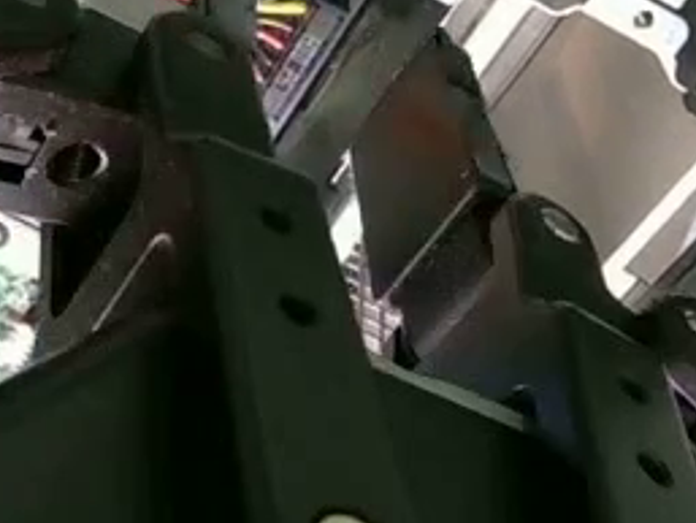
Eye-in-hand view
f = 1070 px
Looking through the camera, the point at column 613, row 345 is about 10.8 centimetres away.
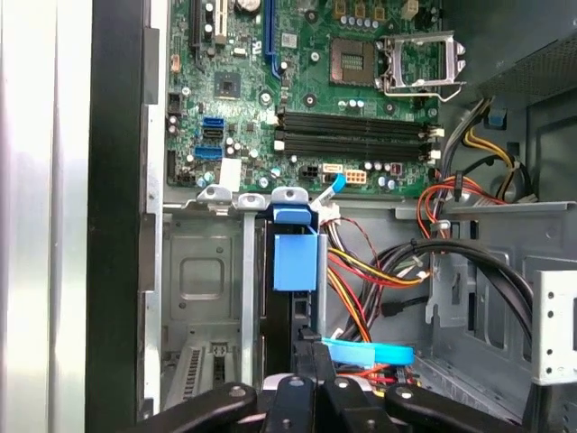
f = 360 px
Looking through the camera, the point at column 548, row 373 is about 18.8 centimetres away.
